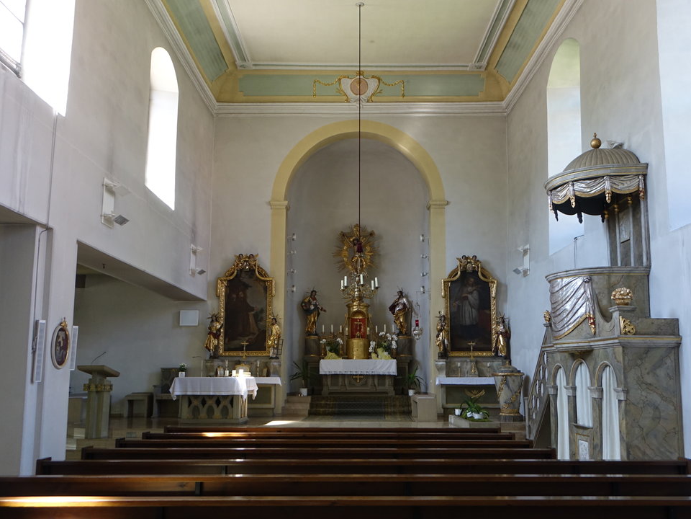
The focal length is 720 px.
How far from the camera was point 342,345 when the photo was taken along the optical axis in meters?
16.4

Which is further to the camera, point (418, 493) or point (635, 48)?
point (635, 48)

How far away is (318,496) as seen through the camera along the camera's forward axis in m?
3.95

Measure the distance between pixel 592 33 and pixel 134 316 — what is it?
33.6 feet

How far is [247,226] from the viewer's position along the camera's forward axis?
608 inches

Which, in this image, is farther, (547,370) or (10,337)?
(547,370)

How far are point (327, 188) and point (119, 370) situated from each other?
6.69m

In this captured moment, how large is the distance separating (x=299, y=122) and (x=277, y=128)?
0.49 m

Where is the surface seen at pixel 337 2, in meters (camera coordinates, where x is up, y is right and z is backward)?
(4.54, -0.13, -12.81)

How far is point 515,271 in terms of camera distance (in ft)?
47.4

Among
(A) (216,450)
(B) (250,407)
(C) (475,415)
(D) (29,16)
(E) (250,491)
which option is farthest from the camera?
(B) (250,407)

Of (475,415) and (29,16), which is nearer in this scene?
(29,16)

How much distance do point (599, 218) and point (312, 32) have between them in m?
7.06

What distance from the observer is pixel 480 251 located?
50.0ft

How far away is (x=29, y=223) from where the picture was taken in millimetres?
7412

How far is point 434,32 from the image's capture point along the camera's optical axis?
1392 centimetres

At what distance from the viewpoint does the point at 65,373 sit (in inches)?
316

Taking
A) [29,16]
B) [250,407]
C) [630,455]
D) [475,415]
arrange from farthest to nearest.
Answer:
[250,407] → [475,415] → [29,16] → [630,455]

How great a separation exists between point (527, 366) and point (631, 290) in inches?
211

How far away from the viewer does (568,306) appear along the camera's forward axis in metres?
8.27

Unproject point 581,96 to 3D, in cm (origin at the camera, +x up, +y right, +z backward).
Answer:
(243, 352, -1060)

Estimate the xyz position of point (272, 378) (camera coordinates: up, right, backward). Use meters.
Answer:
(-2.33, -1.42, -14.07)

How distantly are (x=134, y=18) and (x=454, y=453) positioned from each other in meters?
8.00
